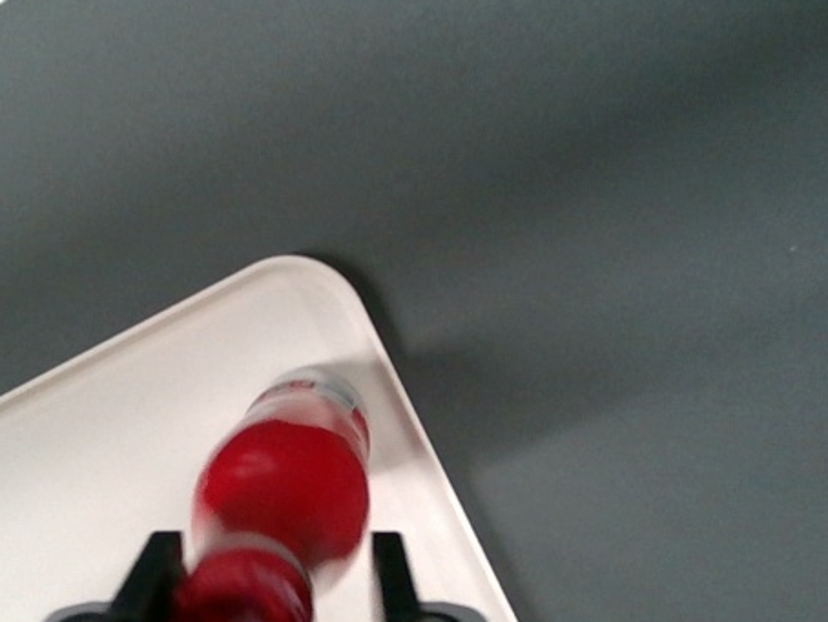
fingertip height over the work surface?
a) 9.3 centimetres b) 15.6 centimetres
b

